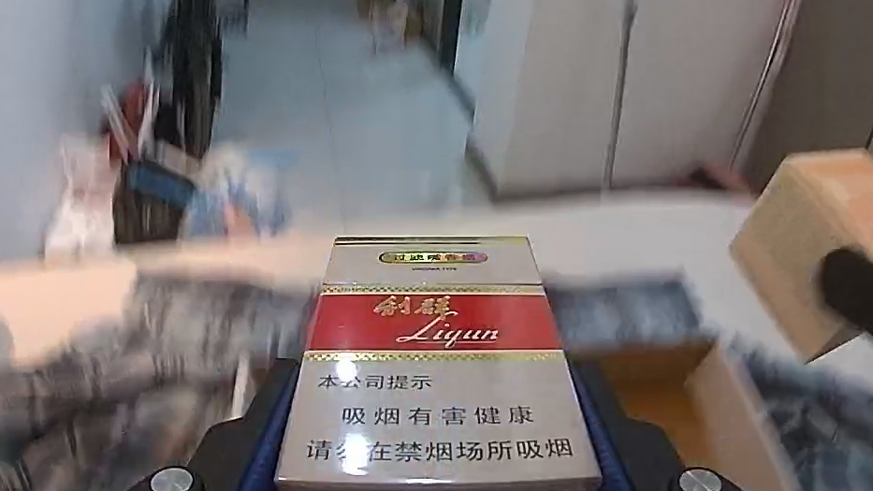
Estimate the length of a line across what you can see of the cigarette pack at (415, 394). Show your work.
Real size: about 5.4 cm
Edge pixels: (294, 394), (576, 394)
Size in the image = 576 - 294 = 282 px
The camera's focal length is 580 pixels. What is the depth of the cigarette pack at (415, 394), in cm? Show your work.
Distance from the camera = focal length * real size / size in the image = 580 * 5.4 / 282 = 11.1 cm
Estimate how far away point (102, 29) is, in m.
1.674
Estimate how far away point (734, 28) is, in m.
1.506
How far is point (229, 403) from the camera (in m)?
0.266
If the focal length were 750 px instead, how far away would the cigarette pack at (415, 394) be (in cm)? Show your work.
Distance from the camera = focal length * real size / size in the image = 750 * 5.4 / 282 = 14.4 cm
